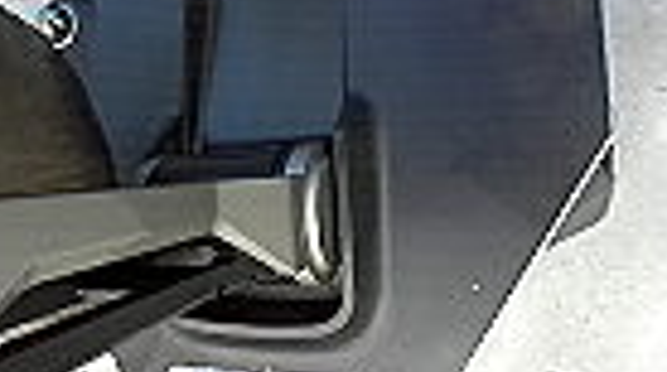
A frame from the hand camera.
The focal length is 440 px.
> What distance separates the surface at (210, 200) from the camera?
0.258 meters.
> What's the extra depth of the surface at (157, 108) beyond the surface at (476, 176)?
0.119 meters.
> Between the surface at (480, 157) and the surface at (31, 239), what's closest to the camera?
The surface at (31, 239).
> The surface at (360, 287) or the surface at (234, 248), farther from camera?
The surface at (360, 287).
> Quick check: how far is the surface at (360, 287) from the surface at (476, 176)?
0.144 meters.
